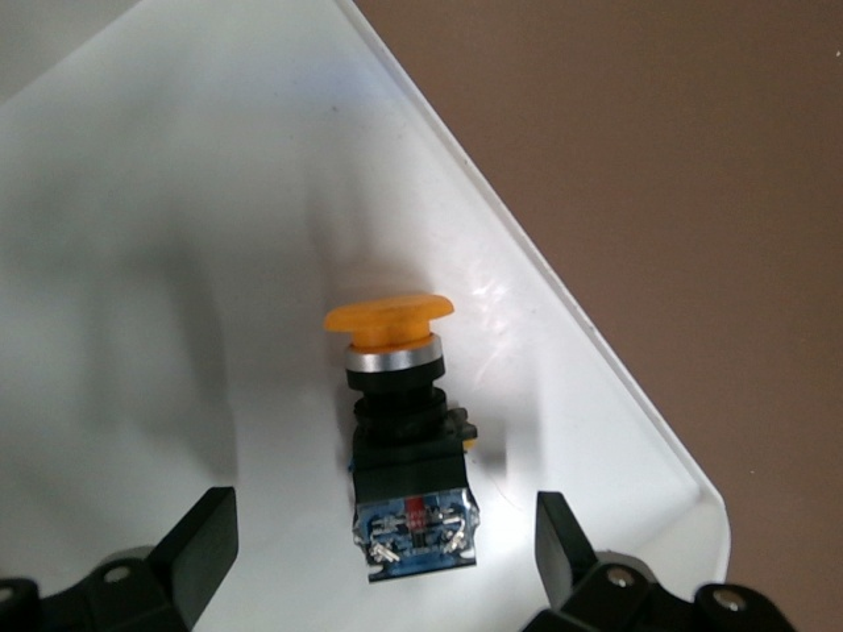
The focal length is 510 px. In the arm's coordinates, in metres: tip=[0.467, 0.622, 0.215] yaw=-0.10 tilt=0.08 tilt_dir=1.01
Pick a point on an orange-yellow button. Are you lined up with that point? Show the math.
Orange-yellow button: at (393, 323)
Spot straight below the gripper: (391, 503)
Offset right in the image ≈ 0.002 m
Offset up in the image ≈ 0.059 m
Image right, in the arm's axes = (cos(yaw), sin(yaw)) = (cos(-0.10), sin(-0.10)) = (0.995, -0.100)
Image up, in the arm's axes = (-sin(yaw), cos(yaw)) = (0.100, 0.995)
Move = offset right * image right + offset up * image up = 0.002 * (0.995, -0.100) + 0.059 * (0.100, 0.995) = (0.008, 0.059) m
Goal = tip + move = (0.467, 0.622) + (0.008, 0.059) = (0.475, 0.681) m
Length of the move = sqrt(0.008^2 + 0.059^2) = 0.060 m
Lined up (within 0.02 m)? 0.060 >= 0.02, so no
